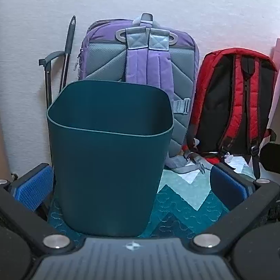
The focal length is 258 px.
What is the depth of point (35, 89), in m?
0.843
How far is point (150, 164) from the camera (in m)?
0.427
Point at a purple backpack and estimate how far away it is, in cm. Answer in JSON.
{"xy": [140, 57], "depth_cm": 61.9}
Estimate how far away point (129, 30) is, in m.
0.604
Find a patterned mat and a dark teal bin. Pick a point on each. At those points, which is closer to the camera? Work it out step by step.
Patterned mat: at (179, 205), depth ≈ 63.6 cm
Dark teal bin: at (108, 164), depth ≈ 41.7 cm
Depths: 41.7 < 63.6
Answer: dark teal bin
